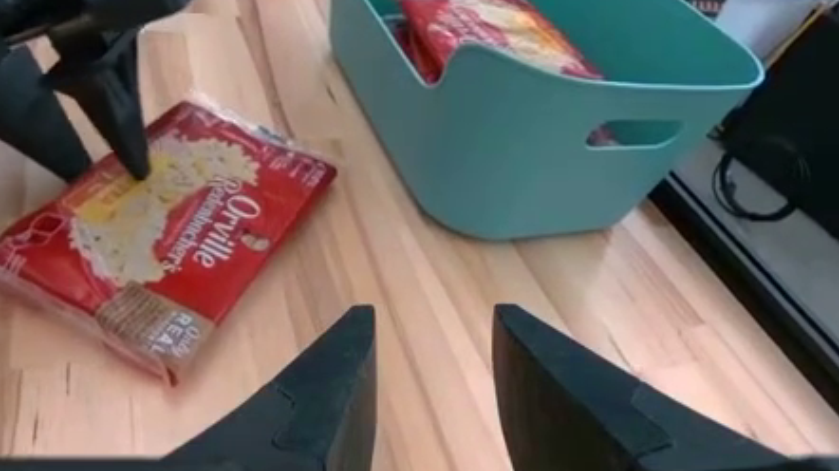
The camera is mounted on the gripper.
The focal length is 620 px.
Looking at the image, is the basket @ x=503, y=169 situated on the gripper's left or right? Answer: Right.
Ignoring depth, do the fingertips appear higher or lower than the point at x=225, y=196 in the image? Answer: Lower.
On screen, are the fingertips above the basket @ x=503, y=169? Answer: No.
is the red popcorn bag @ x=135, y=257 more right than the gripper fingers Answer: No.
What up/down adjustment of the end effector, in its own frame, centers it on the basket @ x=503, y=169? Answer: 2.9 cm down.
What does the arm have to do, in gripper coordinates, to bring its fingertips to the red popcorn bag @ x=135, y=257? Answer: 12.0 cm to the left, 5.4 cm down, 15.3 cm forward.
